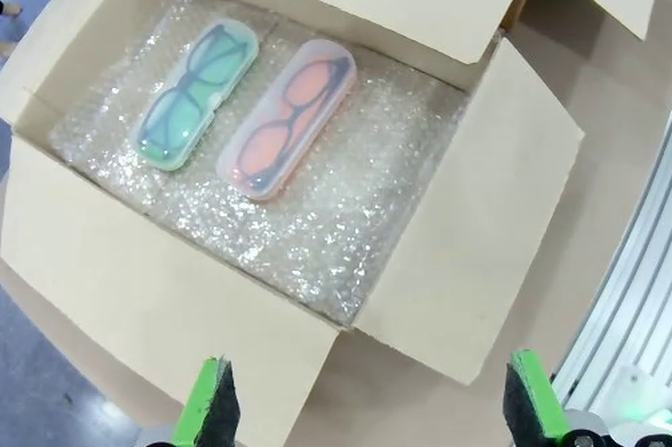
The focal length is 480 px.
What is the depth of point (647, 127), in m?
0.439
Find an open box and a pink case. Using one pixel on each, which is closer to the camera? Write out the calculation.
Open box: at (152, 292), depth ≈ 32.9 cm
Pink case: at (291, 118), depth ≈ 41.8 cm
Compare the depths: 32.9 < 41.8
Closer to the camera: open box
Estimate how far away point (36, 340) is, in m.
1.277
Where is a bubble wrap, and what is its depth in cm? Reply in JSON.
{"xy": [340, 219], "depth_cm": 42.5}
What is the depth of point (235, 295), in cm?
30.9
